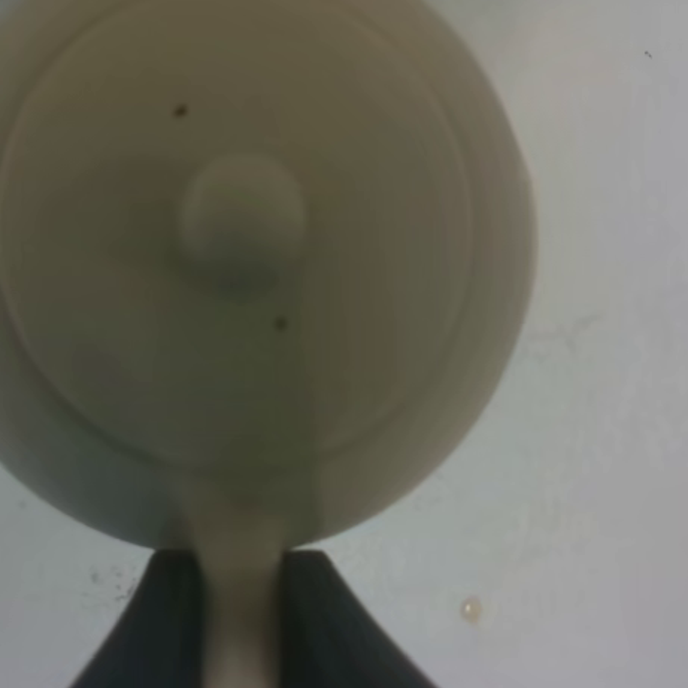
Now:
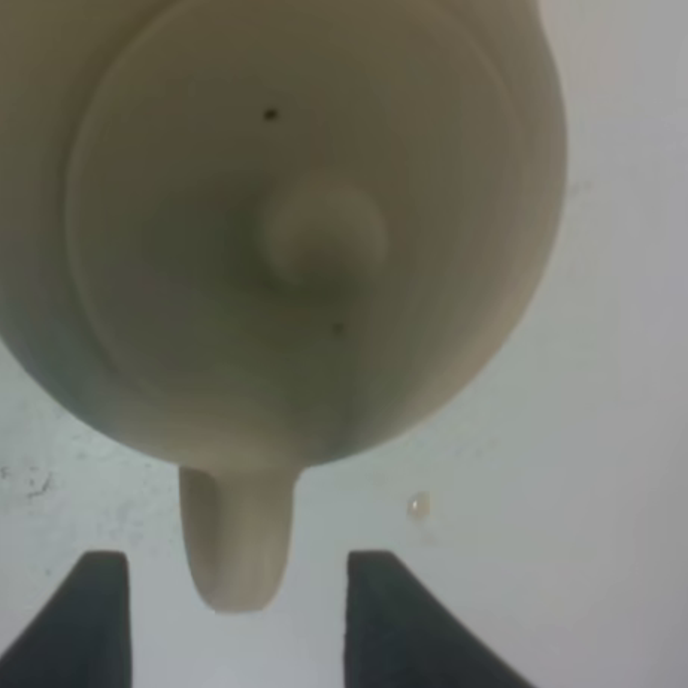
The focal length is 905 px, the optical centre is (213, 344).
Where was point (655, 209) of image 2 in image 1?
[657, 339]
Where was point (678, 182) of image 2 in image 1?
[674, 315]
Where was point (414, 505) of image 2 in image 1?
[462, 610]
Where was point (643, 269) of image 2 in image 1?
[653, 392]
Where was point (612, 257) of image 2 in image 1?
[622, 382]
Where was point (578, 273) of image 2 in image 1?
[591, 397]
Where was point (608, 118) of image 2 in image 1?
[600, 264]
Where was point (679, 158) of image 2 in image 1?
[672, 295]
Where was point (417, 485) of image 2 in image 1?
[463, 592]
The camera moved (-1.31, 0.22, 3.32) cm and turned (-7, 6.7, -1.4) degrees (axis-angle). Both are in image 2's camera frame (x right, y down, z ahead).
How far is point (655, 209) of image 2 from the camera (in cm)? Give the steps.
Same point in image 1: (657, 339)
Lens distortion: small
With the camera's turn undone = (657, 339) rotated by (7, -6.7, 1.4) degrees = (536, 240)
Disparity in x = 536 - 655 = -119 px
Pixels from centre = 536 - 213 = 323 px
Depth = (focal length * move right - pixels from centre * move ahead) / disparity = (905 * (-1.31) - 323 * 3.32) / (-119) = (-1185.55 - 1072.36) / (-119) = -2257.91 / (-119) = 19.0 cm
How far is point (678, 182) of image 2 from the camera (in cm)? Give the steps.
Same point in image 1: (674, 315)
Lens distortion: small
With the camera's turn undone = (674, 315) rotated by (7, -6.7, 1.4) degrees = (553, 217)
Disparity in x = 553 - 678 = -125 px
Pixels from centre = 553 - 213 = 340 px
Depth = (focal length * move right - pixels from centre * move ahead) / disparity = (905 * (-1.31) - 340 * 3.32) / (-125) = (-1185.55 - 1128.8) / (-125) = -2314.35 / (-125) = 18.5 cm
